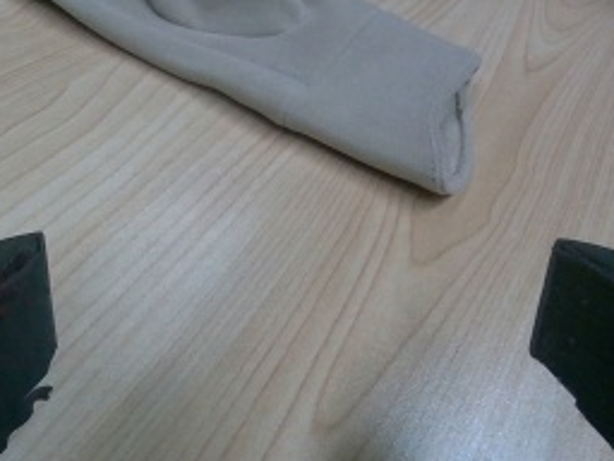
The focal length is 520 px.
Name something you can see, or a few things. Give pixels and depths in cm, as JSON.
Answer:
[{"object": "folded glove", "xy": [301, 54], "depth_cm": 20.7}]

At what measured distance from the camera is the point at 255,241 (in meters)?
0.148

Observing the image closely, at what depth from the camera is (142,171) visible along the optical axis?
156mm

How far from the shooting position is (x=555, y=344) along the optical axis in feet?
0.301

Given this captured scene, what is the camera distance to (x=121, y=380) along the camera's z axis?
11.5cm

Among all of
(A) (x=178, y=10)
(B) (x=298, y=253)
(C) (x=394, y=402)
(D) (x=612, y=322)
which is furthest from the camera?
(A) (x=178, y=10)

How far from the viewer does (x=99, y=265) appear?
13.2 centimetres

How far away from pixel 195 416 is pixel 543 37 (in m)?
0.237

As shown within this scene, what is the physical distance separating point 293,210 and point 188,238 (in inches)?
1.33

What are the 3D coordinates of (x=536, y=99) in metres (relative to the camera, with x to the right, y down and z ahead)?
(0.091, -0.053, 0.223)

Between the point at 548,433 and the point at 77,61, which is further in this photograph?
the point at 77,61

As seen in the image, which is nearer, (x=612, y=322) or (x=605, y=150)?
(x=612, y=322)

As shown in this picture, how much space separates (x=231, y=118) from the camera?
179 millimetres

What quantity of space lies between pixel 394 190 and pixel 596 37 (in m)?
0.165

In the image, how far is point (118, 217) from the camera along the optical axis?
143 mm

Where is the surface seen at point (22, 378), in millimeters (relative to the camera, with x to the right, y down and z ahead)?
(-43, 22, 74)

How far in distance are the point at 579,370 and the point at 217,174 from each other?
111 mm

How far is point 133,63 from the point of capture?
18.9 centimetres
